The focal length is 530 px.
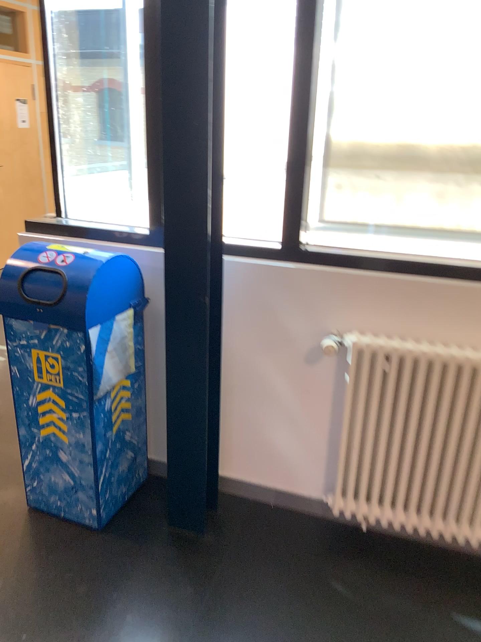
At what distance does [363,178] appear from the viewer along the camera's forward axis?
1.97 meters

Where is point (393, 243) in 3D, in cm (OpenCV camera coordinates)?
(56, -26, 195)

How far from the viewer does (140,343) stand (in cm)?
215

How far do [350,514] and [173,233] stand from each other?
131 cm

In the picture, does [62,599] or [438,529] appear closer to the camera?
[62,599]

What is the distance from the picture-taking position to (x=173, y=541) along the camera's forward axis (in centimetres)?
208

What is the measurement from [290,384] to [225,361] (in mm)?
275

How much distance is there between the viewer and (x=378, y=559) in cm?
203

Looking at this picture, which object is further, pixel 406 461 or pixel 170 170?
pixel 406 461

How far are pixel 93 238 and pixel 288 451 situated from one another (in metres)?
1.20

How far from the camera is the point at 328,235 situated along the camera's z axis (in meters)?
2.02

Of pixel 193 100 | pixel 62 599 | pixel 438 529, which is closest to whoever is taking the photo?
pixel 193 100

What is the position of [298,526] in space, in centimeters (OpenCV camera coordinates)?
(24, 87, 218)

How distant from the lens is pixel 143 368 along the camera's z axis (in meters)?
2.17

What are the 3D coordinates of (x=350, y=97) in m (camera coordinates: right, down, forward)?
(0.40, -0.77, 1.90)

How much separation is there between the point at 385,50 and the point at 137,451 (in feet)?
6.00

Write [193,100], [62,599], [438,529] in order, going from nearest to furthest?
1. [193,100]
2. [62,599]
3. [438,529]

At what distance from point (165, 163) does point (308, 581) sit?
1531mm

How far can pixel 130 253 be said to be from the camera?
2094 mm

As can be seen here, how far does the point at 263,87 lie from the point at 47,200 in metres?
1.10

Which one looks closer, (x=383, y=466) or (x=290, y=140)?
(x=290, y=140)

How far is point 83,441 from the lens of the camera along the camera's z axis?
2.00 metres

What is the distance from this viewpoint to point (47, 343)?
1.91 meters
